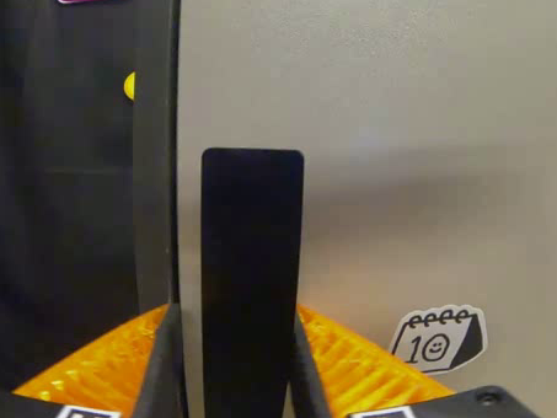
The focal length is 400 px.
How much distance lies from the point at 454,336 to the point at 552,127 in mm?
103

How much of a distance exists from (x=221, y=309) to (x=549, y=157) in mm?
142

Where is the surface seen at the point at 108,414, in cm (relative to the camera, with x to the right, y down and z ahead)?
(-3.4, 5.3, 6.9)

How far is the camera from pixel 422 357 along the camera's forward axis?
0.498 feet

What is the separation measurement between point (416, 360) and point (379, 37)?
0.148m

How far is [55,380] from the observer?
0.087m

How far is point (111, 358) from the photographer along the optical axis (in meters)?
0.105

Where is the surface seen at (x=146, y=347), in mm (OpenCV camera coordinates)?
(-41, 53, 117)

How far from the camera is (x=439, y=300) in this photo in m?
0.145

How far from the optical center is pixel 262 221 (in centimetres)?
13.6

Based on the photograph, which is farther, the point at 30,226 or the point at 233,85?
the point at 30,226

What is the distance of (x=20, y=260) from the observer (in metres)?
0.657

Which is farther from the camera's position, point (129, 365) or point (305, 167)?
point (305, 167)

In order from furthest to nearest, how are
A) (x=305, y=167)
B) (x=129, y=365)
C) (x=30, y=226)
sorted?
1. (x=30, y=226)
2. (x=305, y=167)
3. (x=129, y=365)

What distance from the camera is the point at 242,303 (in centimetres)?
14.1

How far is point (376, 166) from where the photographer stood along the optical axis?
136mm

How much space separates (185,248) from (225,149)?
0.046m

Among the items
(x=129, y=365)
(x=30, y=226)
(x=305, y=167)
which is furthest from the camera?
(x=30, y=226)

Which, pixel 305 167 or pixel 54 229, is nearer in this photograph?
pixel 305 167

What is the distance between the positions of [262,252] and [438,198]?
67 millimetres

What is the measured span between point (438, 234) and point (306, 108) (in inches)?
2.82

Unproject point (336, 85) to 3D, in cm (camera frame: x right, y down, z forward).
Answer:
(2.1, -4.9, 13.2)

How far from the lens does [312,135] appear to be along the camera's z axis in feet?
0.447
